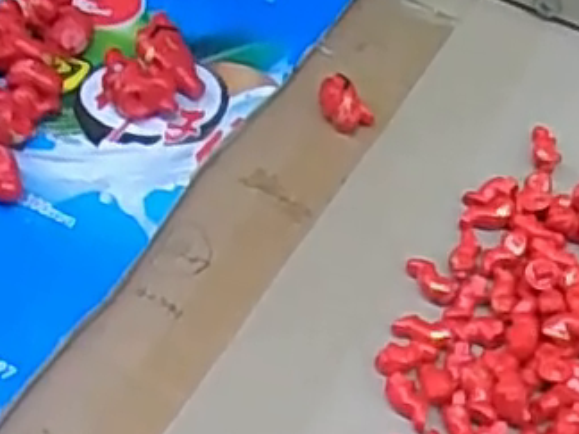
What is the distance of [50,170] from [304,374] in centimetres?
11.5

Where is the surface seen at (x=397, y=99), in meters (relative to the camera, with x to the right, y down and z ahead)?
(0.039, -0.042, 0.377)

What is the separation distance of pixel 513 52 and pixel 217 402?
0.568 ft

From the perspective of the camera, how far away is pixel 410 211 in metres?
0.350

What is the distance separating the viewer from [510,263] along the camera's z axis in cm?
32.8

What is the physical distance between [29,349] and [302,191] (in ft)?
0.332

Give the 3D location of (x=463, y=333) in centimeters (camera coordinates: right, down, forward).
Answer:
(5.2, 3.5, 31.5)

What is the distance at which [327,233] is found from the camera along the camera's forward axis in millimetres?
346

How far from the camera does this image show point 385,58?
15.31 inches

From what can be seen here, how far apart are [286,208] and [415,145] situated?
51 mm

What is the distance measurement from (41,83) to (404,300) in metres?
0.148

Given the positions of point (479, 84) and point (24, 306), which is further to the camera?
point (479, 84)

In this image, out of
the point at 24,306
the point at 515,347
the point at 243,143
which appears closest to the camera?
the point at 515,347

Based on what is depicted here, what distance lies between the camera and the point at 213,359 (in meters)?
0.322

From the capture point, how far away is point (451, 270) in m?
0.329

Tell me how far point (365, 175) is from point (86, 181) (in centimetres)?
9.4

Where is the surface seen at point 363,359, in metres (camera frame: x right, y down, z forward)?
(0.022, 0.043, 0.317)

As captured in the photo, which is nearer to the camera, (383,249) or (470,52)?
(383,249)

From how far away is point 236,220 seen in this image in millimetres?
352

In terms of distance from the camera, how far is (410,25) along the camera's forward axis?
1.310 ft

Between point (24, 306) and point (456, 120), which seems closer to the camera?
point (24, 306)

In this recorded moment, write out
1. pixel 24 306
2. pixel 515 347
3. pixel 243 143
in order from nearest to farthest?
pixel 515 347
pixel 24 306
pixel 243 143

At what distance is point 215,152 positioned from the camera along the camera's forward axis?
0.366 metres
